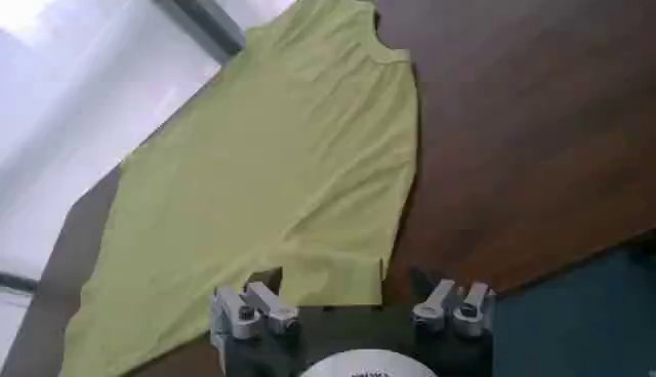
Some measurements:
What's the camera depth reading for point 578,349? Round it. 16 centimetres
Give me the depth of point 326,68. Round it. 42 centimetres
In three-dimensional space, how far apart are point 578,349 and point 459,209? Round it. 10 centimetres
